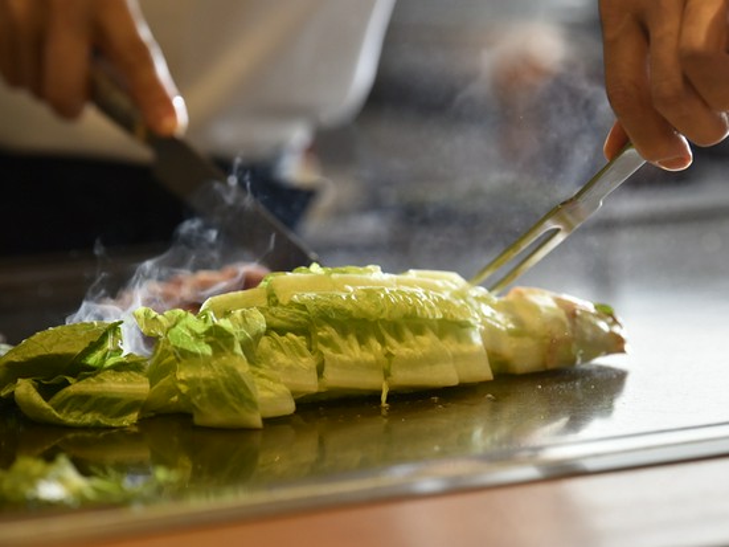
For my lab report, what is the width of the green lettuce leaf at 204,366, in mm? About 61 mm across.
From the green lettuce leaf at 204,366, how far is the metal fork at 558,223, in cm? They're about 19.4 cm apart.
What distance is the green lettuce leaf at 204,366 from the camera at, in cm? Roughly 79.2 cm from the viewpoint.
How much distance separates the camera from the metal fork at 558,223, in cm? About 88.8 cm from the camera.
